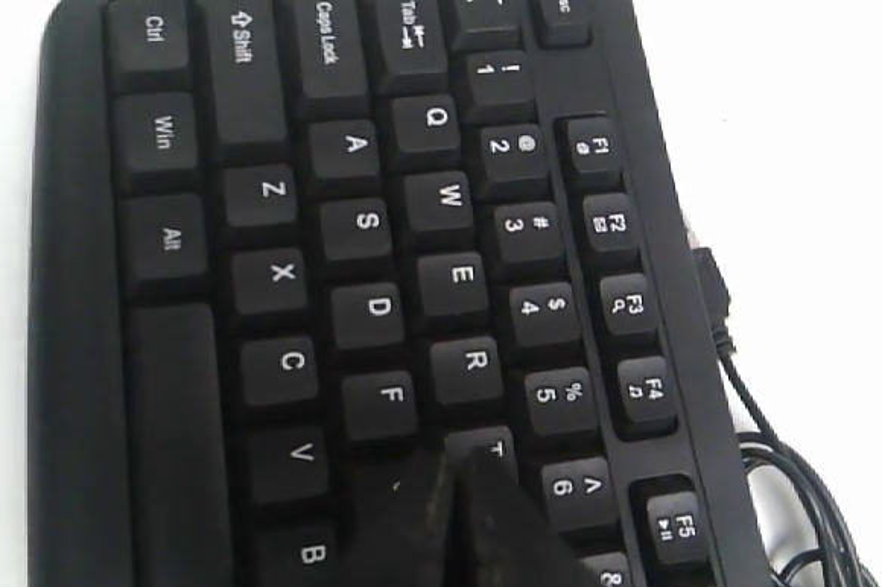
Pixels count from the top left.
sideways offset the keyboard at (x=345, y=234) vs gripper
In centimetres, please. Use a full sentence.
Seen from the wrist camera, the keyboard at (x=345, y=234) is offset from the fingertips by 2.3cm to the left.
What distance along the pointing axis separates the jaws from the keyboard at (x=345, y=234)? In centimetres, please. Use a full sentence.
Measured along the approach axis, the fingertips are short of the keyboard at (x=345, y=234) by 5.6cm.
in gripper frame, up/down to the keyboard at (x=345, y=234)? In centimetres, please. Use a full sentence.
Aligning the fingers with the keyboard at (x=345, y=234), as seen in the wrist camera, takes a vertical move of 3.8cm up.
